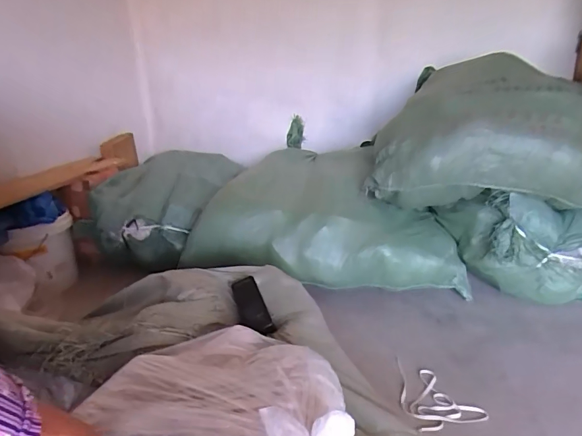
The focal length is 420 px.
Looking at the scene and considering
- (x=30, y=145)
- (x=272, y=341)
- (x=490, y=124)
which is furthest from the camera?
(x=30, y=145)

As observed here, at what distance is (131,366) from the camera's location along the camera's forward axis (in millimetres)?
616

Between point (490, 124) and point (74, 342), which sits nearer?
point (74, 342)

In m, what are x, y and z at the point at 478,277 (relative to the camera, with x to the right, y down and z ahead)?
(0.650, 0.206, 1.431)

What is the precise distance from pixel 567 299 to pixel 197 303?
112.5cm

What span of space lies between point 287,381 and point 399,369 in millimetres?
607

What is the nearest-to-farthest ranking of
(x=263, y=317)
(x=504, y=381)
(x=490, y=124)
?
(x=263, y=317) → (x=504, y=381) → (x=490, y=124)

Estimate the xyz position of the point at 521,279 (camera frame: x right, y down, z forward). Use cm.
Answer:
(72.2, 19.3, 129.6)

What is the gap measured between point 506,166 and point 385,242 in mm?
430

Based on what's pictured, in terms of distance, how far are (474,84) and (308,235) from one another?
2.430 ft

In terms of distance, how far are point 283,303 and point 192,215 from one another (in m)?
0.74

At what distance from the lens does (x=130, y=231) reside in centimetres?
154.4

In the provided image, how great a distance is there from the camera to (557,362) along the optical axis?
3.310 ft

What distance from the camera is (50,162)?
6.214ft

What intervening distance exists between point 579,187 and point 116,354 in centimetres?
122.3

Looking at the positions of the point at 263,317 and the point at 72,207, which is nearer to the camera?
the point at 263,317

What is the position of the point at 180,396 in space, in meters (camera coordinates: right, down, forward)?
(-0.138, 0.223, 0.523)

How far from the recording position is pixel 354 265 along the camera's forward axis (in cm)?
133.0

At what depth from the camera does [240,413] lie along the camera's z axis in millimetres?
464

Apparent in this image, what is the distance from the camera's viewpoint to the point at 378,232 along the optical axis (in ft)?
4.25

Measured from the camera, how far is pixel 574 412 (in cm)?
86.4

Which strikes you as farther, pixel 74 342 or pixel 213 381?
pixel 74 342

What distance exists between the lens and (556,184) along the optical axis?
1170 mm
